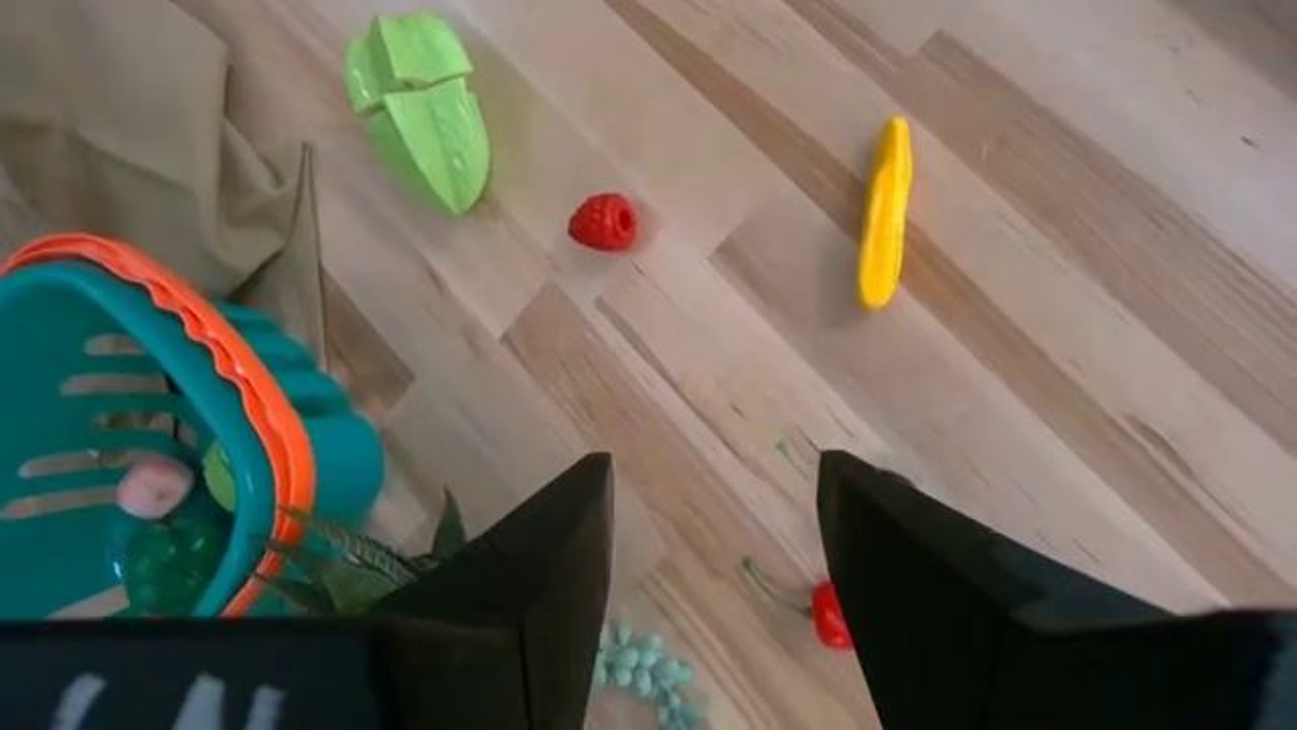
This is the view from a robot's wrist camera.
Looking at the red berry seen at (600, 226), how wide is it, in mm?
Approximately 25 mm.

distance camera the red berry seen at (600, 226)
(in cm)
Close to 25.0 cm.

